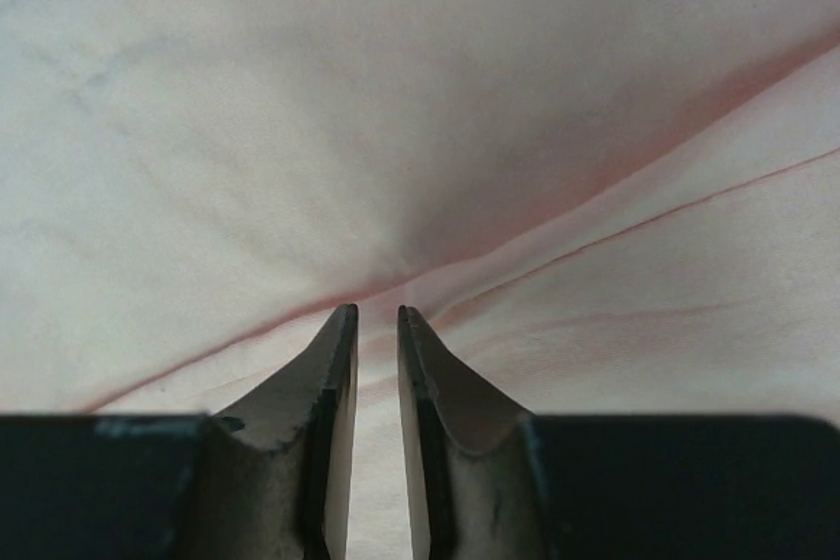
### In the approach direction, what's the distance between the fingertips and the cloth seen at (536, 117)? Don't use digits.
One inch

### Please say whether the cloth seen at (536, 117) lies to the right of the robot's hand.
Yes

